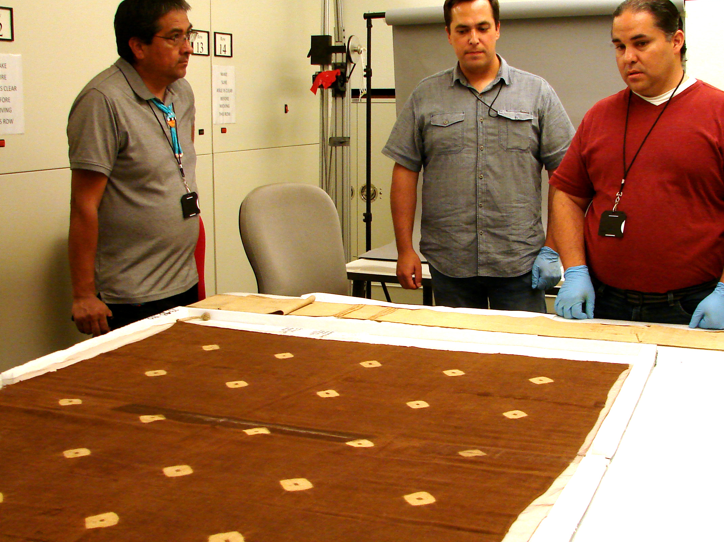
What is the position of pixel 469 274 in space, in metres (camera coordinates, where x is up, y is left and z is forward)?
(-0.01, -0.35, 2.48)

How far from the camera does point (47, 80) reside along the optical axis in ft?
9.04

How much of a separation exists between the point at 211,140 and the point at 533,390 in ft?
9.34

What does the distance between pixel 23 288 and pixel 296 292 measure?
97 cm

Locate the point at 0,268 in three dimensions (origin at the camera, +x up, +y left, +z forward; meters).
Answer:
(0.01, 1.21, 2.59)

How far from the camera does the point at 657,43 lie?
5.86ft

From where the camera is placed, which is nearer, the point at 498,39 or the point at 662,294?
the point at 662,294

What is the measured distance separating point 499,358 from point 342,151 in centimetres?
305

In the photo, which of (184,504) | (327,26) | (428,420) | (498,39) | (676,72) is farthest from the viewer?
(327,26)

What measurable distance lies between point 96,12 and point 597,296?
2.17m

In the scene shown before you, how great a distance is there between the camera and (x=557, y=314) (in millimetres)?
1883

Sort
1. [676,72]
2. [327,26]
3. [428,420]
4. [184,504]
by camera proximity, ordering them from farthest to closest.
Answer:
[327,26] > [676,72] > [428,420] > [184,504]

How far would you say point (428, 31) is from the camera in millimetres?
3646

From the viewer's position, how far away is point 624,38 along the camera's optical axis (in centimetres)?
181

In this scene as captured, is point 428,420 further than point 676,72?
No

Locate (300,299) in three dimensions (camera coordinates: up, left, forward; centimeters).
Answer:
(-7, 16, 196)

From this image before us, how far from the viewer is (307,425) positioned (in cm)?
116

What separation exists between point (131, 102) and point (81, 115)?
141 mm

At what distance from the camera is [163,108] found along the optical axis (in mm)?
2205

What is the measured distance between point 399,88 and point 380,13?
0.36 meters

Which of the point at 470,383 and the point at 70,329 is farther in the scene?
the point at 70,329

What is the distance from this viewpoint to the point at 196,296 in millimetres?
2402

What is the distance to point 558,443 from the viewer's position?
107 centimetres
